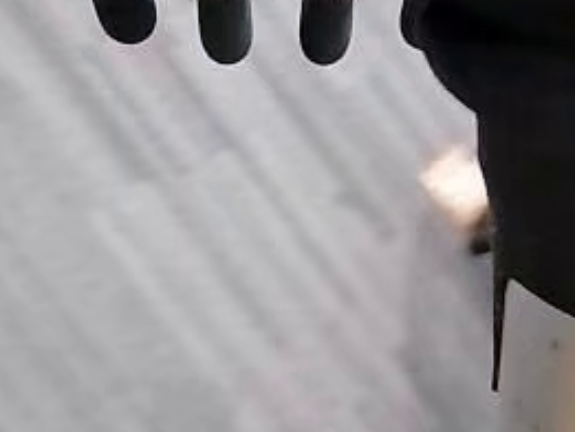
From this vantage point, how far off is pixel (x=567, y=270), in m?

Looks like 0.078 m.

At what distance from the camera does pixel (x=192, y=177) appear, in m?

Close to 0.772 m.

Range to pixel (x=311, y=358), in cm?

Pixel (x=311, y=358) sits about 75.3 cm away.

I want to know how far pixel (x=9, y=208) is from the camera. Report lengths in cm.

Roughly 67.3 cm from the viewpoint.

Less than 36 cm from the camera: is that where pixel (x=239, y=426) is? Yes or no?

No

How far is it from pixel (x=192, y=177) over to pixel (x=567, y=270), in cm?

Close to 71.0 cm.

